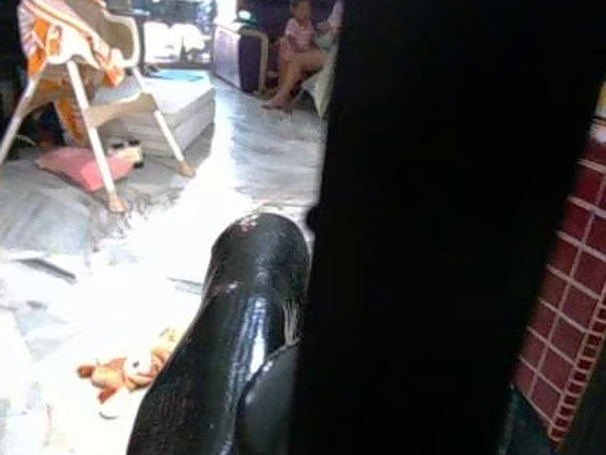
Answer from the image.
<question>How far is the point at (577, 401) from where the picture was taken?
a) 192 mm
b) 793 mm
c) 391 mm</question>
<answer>b</answer>
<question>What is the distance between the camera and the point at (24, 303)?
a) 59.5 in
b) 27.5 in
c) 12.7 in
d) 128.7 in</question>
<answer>a</answer>
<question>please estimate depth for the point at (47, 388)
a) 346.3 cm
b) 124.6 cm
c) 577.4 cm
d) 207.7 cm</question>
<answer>b</answer>
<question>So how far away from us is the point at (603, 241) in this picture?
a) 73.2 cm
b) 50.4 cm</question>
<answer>a</answer>
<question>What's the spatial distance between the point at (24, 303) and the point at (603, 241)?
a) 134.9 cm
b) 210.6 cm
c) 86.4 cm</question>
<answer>a</answer>
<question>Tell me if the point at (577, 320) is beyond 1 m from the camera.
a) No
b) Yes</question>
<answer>a</answer>
